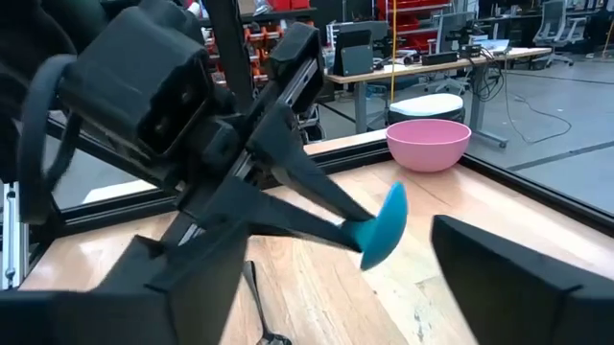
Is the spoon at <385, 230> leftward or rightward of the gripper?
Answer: right
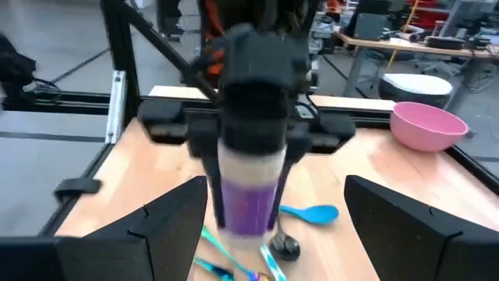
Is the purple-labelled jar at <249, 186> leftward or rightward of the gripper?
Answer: left
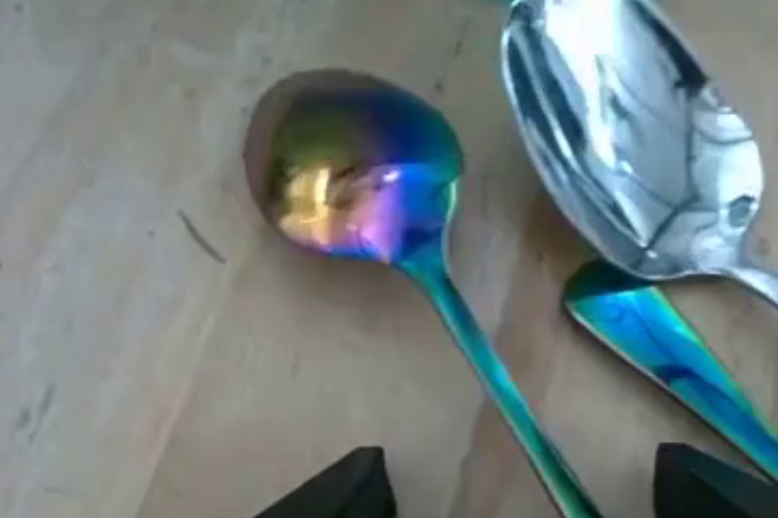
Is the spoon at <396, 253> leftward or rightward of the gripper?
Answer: left
